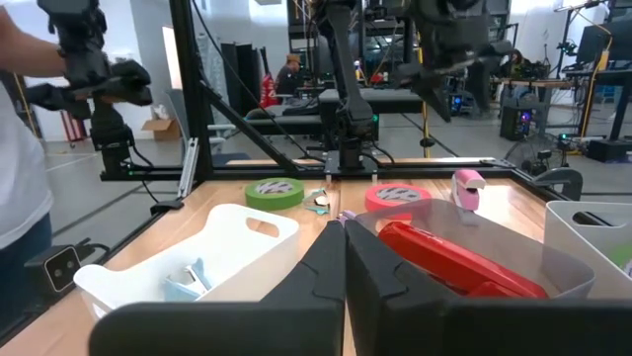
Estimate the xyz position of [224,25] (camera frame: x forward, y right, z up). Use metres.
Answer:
(5.091, -1.442, 2.475)

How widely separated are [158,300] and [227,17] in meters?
5.561

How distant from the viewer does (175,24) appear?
67.2 cm

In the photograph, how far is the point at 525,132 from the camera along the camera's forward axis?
3.831m

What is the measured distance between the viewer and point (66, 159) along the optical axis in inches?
158.39

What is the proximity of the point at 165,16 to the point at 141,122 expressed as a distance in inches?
60.92

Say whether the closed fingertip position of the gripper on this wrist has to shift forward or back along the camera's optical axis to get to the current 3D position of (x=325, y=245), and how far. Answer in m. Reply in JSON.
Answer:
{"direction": "back", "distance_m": 0.026}

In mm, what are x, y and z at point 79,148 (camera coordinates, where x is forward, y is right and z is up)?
(4265, -3165, 421)

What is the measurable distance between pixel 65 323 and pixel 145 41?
4750mm

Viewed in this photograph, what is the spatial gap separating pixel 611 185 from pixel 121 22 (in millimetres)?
5601

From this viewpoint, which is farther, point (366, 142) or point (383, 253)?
point (366, 142)

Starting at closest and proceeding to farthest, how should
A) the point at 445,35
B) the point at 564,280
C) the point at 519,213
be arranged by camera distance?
the point at 564,280 → the point at 445,35 → the point at 519,213

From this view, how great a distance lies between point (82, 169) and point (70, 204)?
1187 millimetres

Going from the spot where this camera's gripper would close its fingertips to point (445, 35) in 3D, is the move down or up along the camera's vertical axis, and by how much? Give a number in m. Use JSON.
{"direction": "up", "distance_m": 0.231}

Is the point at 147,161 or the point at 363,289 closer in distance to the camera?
the point at 363,289

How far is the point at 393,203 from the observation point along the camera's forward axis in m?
0.557

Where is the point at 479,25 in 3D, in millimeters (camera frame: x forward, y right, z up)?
(437, 227, 213)

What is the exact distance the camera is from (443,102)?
48.5 cm

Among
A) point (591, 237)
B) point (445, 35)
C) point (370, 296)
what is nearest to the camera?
point (370, 296)

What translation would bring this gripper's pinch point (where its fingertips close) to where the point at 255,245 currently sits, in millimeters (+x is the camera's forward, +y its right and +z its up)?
(303, -87, -66)

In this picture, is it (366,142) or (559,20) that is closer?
(366,142)

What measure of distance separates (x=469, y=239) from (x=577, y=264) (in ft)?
0.336

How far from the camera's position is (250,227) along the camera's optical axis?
0.469m

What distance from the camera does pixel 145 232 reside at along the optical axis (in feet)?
1.782

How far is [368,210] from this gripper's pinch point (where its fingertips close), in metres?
0.483

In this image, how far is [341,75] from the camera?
28.31 inches

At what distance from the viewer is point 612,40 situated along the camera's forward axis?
3.421m
